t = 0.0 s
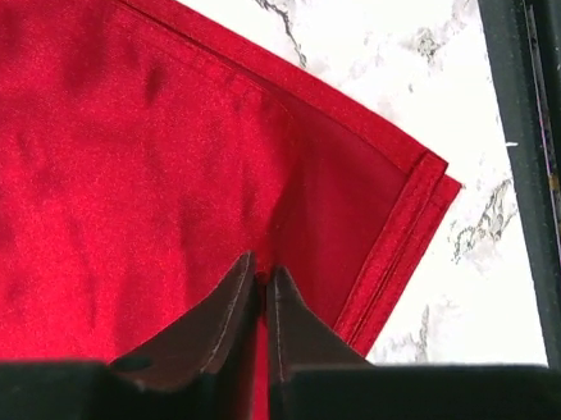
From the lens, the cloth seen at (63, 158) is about 17.3 centimetres away.
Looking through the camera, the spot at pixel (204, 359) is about 7.9 centimetres away.
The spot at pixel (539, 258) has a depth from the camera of 18.2 centimetres.
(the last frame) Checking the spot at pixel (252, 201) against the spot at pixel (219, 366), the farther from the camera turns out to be the spot at pixel (252, 201).
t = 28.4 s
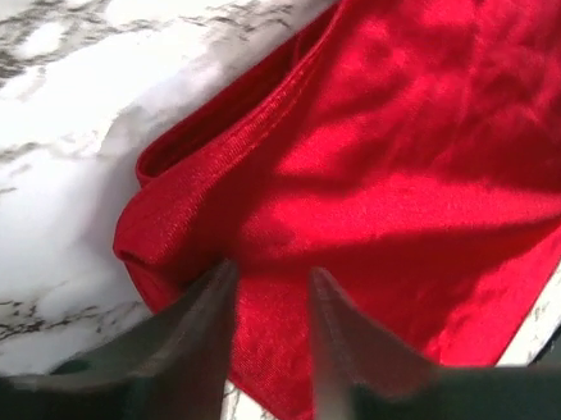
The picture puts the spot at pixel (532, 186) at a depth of 27.1 centimetres.
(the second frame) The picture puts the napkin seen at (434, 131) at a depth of 19.9 centimetres.
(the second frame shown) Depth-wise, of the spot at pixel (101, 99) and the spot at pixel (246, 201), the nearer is the spot at pixel (101, 99).
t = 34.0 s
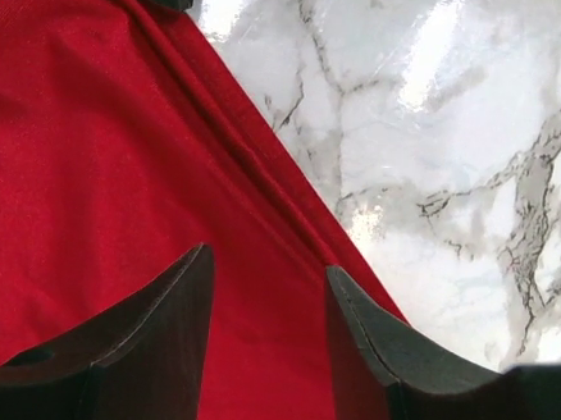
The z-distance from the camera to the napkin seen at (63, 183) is 18.8 centimetres.
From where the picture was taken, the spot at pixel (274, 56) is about 18.7 centimetres away.
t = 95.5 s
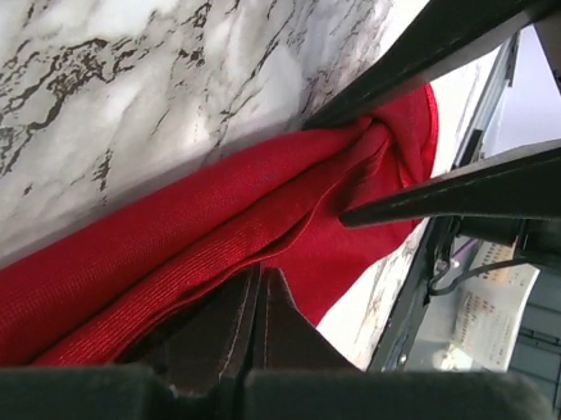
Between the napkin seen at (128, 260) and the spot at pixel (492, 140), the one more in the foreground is the napkin seen at (128, 260).
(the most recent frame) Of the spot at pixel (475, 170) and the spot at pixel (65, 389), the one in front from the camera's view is the spot at pixel (65, 389).
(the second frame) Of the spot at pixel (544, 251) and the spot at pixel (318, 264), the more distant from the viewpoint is the spot at pixel (544, 251).
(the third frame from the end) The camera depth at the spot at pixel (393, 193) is 19.4 centimetres.
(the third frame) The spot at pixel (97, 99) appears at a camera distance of 18.1 centimetres.
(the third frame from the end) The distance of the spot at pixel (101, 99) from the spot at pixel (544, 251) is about 28.7 centimetres.
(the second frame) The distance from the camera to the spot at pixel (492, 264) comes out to 26.9 centimetres.
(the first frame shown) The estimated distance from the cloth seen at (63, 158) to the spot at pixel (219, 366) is 12.5 centimetres.
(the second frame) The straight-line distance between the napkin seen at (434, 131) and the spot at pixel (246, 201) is 9.1 centimetres.
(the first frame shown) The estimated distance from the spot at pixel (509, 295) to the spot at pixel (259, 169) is 10.3 centimetres.
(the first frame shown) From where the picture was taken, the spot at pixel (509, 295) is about 18.4 centimetres away.
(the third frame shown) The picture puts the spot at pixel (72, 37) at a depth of 17.6 centimetres.
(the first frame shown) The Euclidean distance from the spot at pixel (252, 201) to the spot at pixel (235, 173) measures 1.1 centimetres.
